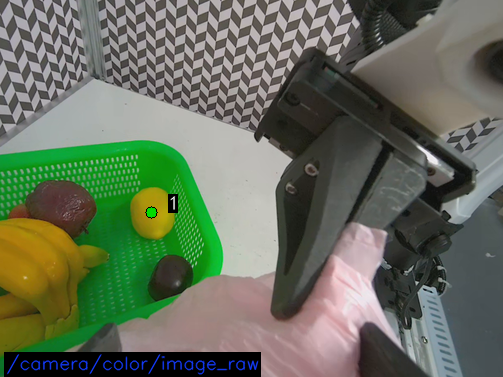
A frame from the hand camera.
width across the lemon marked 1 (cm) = 6.4
